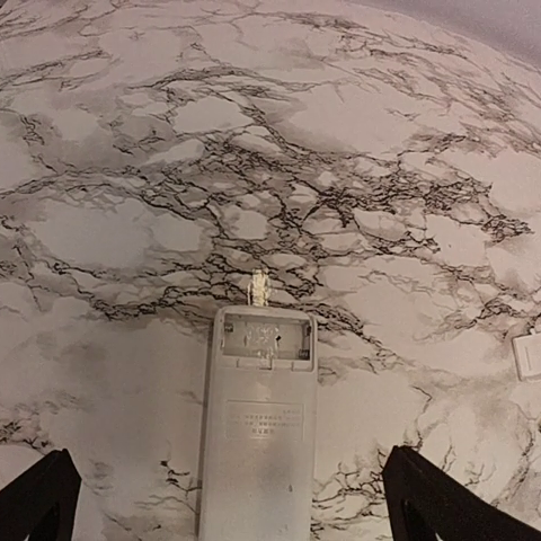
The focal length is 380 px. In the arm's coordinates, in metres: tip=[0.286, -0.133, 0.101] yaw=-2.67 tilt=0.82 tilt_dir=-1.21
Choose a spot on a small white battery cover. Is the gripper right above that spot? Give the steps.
Small white battery cover: at (537, 361)
Spot straight below the gripper: (212, 456)
Offset right in the picture ~ 0.238 m
Offset up in the picture ~ 0.036 m
Picture right, in the arm's axes = (cos(yaw), sin(yaw)) = (cos(-2.67), sin(-2.67)) = (-0.891, -0.454)
Picture up, in the arm's axes = (-sin(yaw), cos(yaw)) = (0.454, -0.891)
Move = offset right * picture right + offset up * picture up = 0.238 * (-0.891, -0.454) + 0.036 * (0.454, -0.891) = (-0.196, -0.140) m
Target = tip + move = (0.286, -0.133) + (-0.196, -0.140) = (0.090, -0.273) m
Length of the move = sqrt((-0.196)**2 + (-0.140)**2) = 0.241 m
Lined up (within 0.02 m)? 0.241 >= 0.02, so no
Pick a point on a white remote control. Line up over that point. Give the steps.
White remote control: at (263, 363)
Spot straight below the gripper: (212, 456)
Offset right in the picture ~ 0.026 m
Offset up in the picture ~ 0.046 m
Picture right, in the arm's axes = (cos(yaw), sin(yaw)) = (cos(-2.67), sin(-2.67)) = (-0.891, -0.454)
Picture up, in the arm's axes = (-sin(yaw), cos(yaw)) = (0.454, -0.891)
Move = offset right * picture right + offset up * picture up = 0.026 * (-0.891, -0.454) + 0.046 * (0.454, -0.891) = (-0.002, -0.053) m
Target = tip + move = (0.286, -0.133) + (-0.002, -0.053) = (0.284, -0.186) m
Length of the move = sqrt((-0.002)**2 + (-0.053)**2) = 0.053 m
Lined up already (within 0.02 m)? 0.053 >= 0.02, so no
